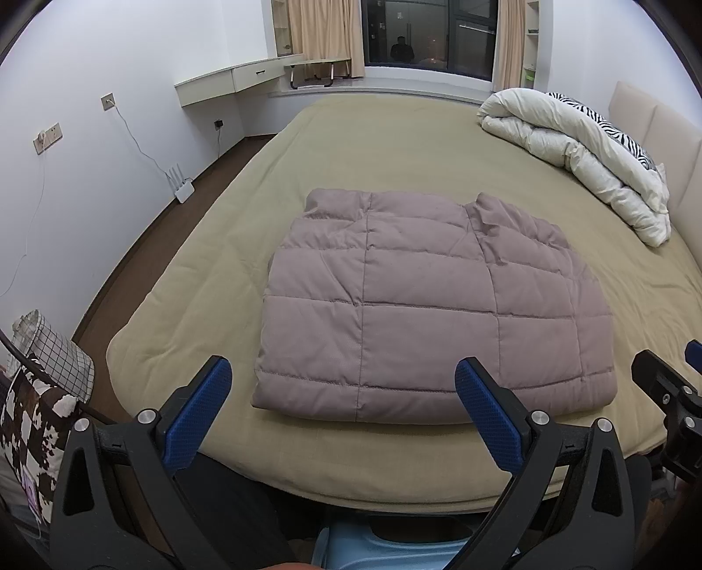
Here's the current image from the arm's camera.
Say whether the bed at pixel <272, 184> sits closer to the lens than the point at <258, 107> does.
Yes

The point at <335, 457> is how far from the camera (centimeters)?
24.2 cm

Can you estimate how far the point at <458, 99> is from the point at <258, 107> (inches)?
65.9 in

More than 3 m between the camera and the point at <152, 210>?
No

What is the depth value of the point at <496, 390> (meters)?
0.074 m

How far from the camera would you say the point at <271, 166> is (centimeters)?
62.2 cm

